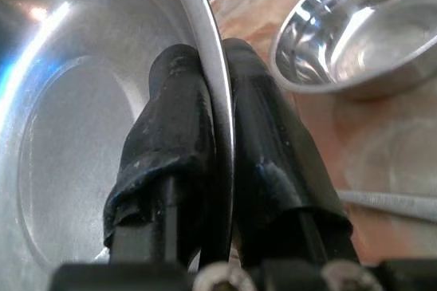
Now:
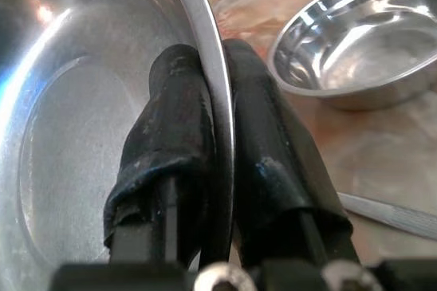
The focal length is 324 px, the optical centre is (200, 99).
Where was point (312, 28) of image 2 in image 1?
[310, 22]
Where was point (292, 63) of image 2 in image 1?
[296, 62]
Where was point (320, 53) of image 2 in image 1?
[323, 46]
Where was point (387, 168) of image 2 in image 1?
[425, 156]
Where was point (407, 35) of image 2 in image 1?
[413, 10]
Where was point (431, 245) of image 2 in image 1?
out of view
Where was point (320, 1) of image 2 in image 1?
out of view
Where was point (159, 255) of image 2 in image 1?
on the gripper
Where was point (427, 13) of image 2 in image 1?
out of view
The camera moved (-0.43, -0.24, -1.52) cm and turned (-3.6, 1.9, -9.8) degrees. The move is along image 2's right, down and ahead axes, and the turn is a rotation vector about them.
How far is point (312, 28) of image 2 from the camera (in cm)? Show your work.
Same point in image 1: (310, 22)
Lens distortion: small
Without the rotation = (310, 22) rotated by (3.6, -1.9, 9.8) degrees = (313, 20)
Parallax in y = 20 − 28 = -8 px, too small to triangulate
Depth by eye ≈ 26.9 cm
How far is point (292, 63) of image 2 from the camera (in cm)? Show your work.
Same point in image 1: (296, 62)
Lens distortion: small
Without the rotation = (296, 62) rotated by (3.6, -1.9, 9.8) degrees = (292, 58)
Parallax in y = 58 − 63 = -5 px, too small to triangulate
Depth by eye ≈ 26.3 cm
